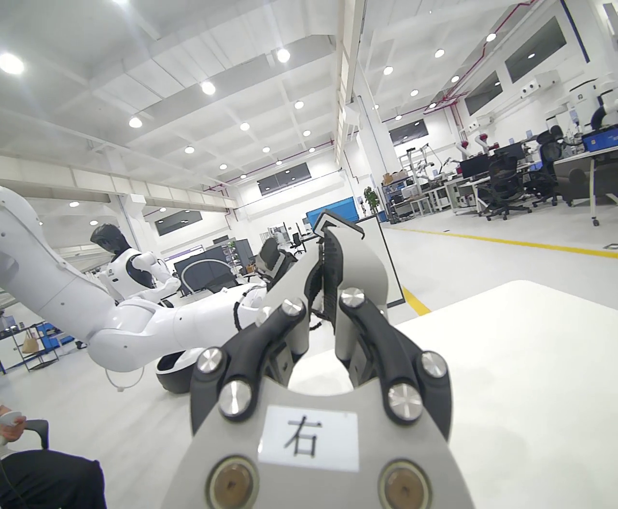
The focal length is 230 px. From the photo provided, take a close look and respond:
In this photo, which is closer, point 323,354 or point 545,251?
point 323,354

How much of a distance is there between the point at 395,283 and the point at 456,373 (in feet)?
6.07

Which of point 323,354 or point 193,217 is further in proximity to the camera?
point 193,217

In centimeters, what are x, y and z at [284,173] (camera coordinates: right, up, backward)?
(-78.6, 210.2, -710.4)

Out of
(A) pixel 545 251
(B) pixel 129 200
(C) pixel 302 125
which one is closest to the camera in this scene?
(A) pixel 545 251

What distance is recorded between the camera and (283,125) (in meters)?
6.01

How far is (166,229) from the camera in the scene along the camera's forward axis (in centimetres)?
672.7

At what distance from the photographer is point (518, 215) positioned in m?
3.39

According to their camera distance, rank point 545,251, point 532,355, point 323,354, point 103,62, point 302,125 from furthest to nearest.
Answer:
point 302,125 > point 103,62 > point 545,251 > point 323,354 > point 532,355

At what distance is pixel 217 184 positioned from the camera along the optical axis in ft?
24.32

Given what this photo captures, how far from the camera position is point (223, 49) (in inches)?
133.61

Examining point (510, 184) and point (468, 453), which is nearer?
point (468, 453)

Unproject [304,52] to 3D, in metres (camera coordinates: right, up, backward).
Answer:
(-0.104, 3.520, -4.128)

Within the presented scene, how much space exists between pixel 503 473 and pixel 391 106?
8090 mm

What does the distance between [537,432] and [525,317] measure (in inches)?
9.26

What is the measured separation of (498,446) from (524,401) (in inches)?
2.86

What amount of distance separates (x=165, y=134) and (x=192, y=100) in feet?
3.71

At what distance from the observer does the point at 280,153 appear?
23.391 feet

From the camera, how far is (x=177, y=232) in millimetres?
6725

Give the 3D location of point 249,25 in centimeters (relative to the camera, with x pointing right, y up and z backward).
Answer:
(-88.5, 316.5, -317.7)

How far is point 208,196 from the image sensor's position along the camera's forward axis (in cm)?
731.1

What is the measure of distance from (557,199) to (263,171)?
6.66 meters

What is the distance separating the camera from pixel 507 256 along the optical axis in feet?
7.36
